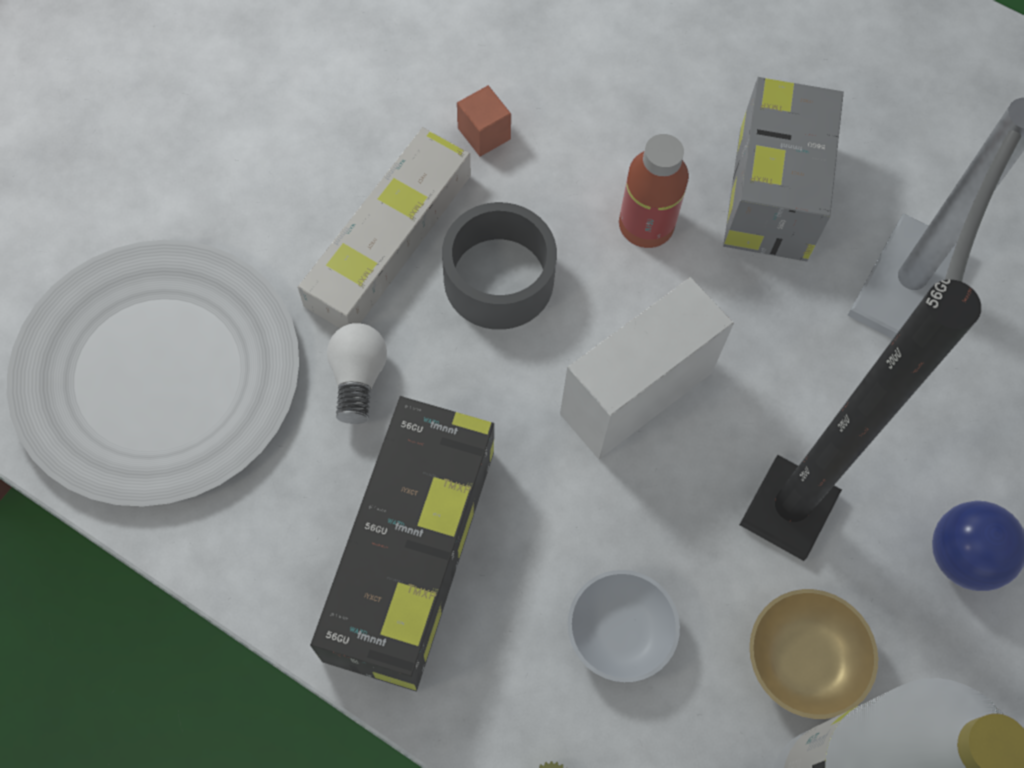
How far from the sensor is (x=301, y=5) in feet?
3.710

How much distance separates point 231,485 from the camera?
37.68 inches

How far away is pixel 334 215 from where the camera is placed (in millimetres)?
1049

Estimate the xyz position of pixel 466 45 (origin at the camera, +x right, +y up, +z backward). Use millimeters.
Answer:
(-41, 306, -1118)

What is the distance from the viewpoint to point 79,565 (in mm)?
1784

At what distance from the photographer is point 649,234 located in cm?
102.1

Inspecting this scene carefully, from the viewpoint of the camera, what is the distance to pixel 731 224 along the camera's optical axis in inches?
39.74

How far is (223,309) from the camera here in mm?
1006

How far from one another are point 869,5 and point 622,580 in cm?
60.0

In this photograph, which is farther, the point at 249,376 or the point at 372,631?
the point at 249,376

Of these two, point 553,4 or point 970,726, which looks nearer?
point 970,726

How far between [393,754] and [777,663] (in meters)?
0.913

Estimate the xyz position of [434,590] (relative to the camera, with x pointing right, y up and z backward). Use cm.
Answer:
(-5.4, -14.4, -85.9)

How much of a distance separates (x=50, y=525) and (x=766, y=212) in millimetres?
1250

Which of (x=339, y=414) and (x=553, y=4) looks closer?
(x=339, y=414)

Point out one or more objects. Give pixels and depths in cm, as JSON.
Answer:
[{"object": "bowl", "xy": [813, 653], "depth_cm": 91.3}, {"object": "bottle", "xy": [654, 192], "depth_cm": 96.7}]

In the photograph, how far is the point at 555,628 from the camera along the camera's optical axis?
0.920 metres

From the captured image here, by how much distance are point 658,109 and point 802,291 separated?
8.31 inches
